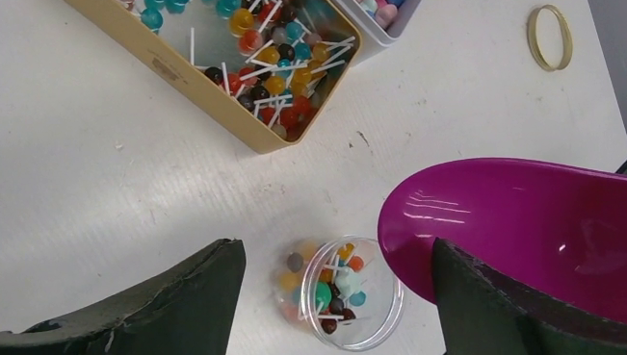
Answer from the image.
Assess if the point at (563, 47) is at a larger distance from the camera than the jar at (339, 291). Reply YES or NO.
YES
